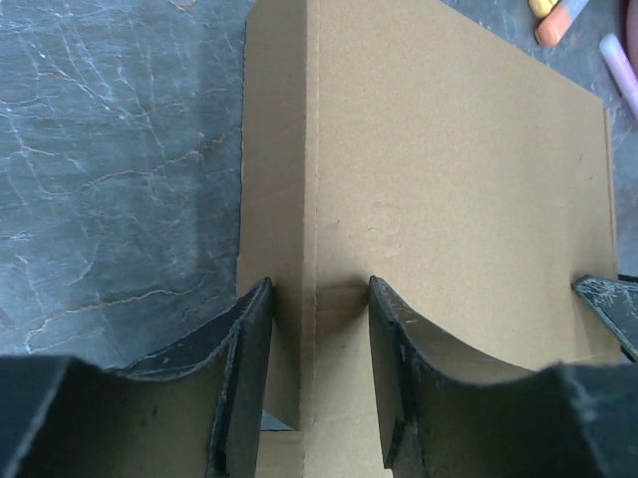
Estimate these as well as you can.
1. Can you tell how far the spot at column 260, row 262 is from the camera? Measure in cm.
approximately 15.7 cm
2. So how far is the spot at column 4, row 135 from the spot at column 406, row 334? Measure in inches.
approximately 6.0 in
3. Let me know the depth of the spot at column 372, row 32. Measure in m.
approximately 0.160 m
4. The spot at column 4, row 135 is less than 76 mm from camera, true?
nope
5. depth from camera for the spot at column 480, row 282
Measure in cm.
approximately 18.7 cm
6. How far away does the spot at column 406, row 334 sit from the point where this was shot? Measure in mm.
approximately 91 mm
